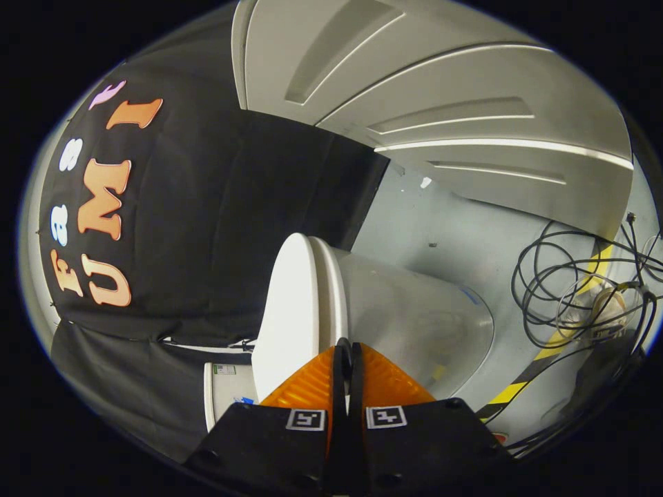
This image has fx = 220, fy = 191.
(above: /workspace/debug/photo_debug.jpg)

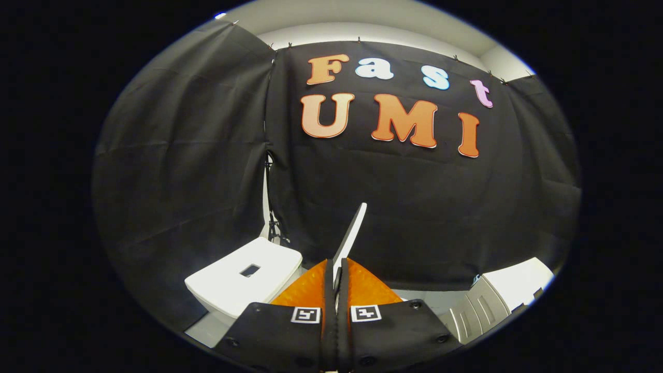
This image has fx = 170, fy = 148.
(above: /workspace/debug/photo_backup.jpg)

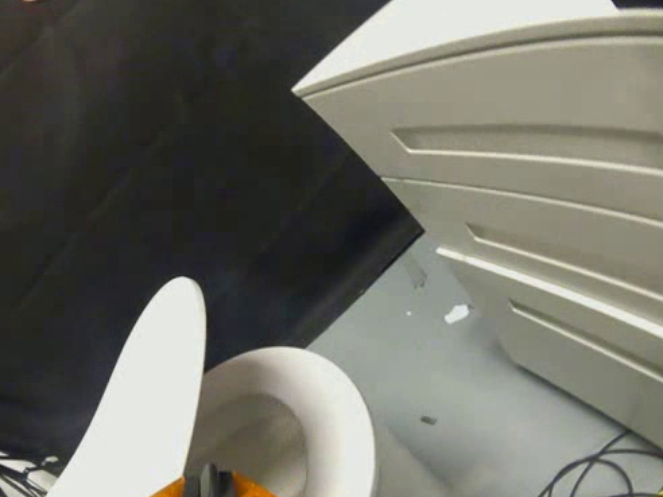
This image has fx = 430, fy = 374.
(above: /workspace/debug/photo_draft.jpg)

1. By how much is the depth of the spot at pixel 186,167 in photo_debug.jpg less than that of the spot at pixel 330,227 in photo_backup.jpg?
0.527m.
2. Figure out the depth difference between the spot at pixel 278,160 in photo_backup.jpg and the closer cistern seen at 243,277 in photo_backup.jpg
Approximately 0.771m.
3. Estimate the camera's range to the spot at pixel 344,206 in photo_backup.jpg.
Approximately 1.082m.
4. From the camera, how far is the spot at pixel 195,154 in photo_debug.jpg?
Approximately 0.631m.
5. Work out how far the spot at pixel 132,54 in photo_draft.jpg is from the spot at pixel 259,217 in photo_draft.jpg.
Approximately 0.574m.
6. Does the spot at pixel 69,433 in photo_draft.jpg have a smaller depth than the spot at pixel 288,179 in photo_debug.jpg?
No.
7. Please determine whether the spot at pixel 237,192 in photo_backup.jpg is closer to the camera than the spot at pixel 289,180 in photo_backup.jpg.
Yes.
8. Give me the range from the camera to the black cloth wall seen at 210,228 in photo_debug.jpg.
Approximately 0.803m.
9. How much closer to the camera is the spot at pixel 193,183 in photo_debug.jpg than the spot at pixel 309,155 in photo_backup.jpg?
0.412m.
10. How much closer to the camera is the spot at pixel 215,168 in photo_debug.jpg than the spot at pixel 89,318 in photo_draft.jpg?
0.272m.
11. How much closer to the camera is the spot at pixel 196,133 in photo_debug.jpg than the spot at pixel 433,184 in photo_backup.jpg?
0.280m.
